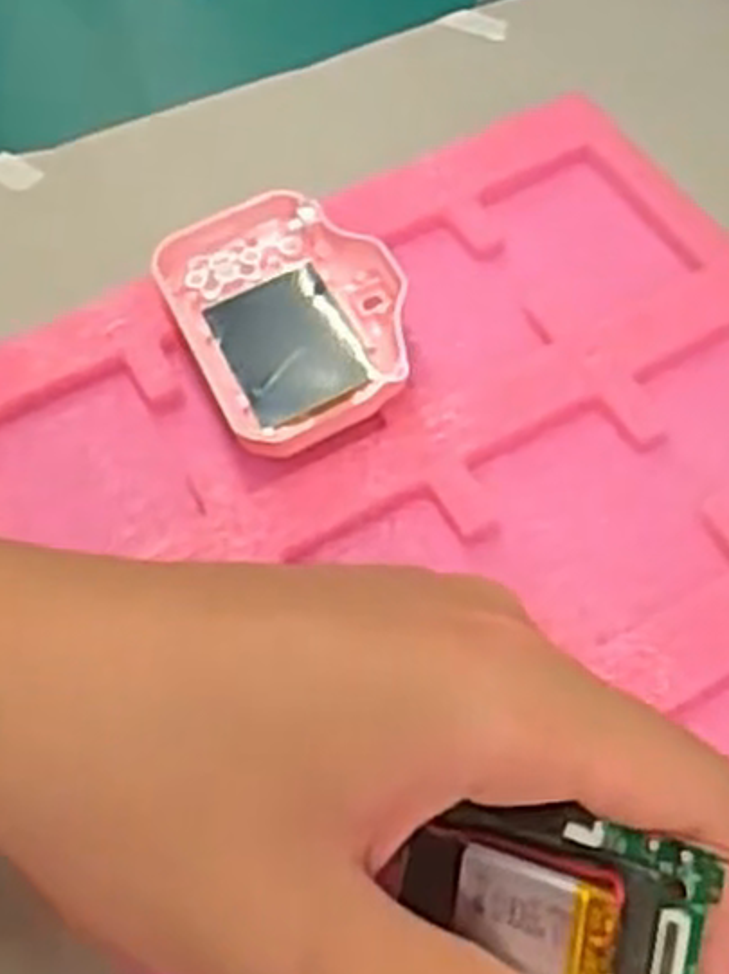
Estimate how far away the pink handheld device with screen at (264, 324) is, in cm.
37.5
